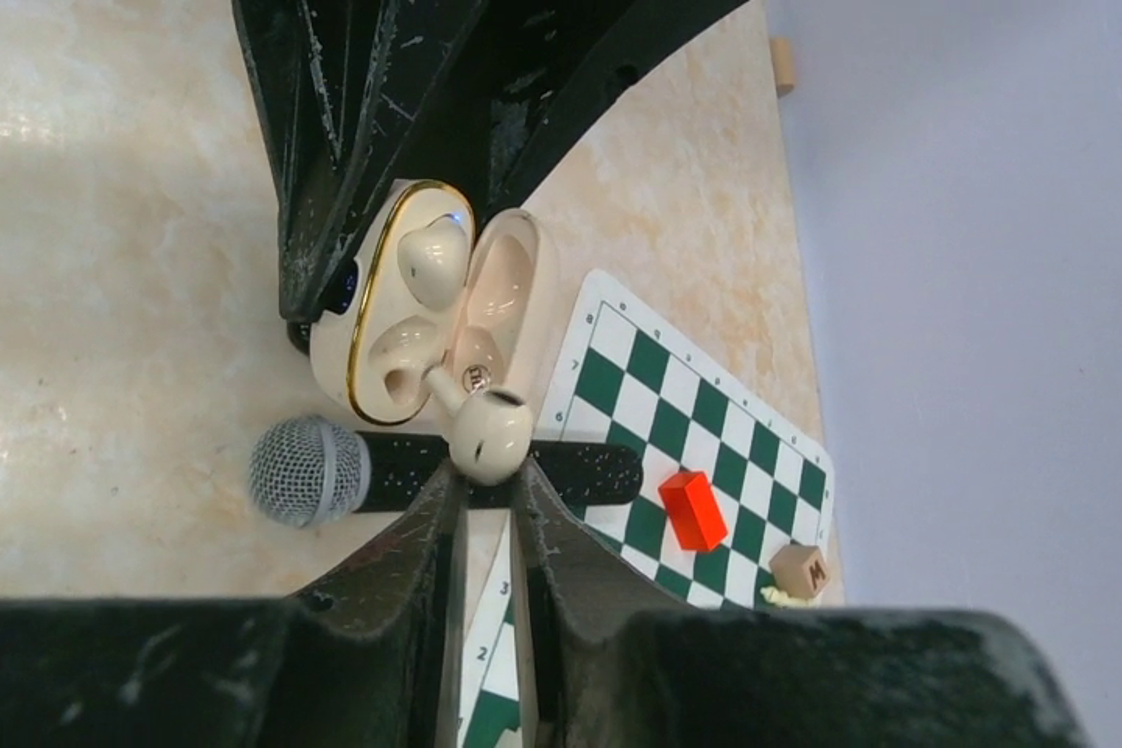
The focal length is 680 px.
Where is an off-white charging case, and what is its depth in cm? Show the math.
Location: (377, 343)
Edge pixels: (399, 422), (471, 213)
Size in the image = √((471 − 399)² + (422 − 213)²) = 221 px
Actual size ≈ 4.8 cm
Depth = focal length × actual size ÷ size in the image = 680 × 4.8 ÷ 221 = 14.8 cm
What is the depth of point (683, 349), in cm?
51.6
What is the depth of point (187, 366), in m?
0.306
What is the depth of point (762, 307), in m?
0.590
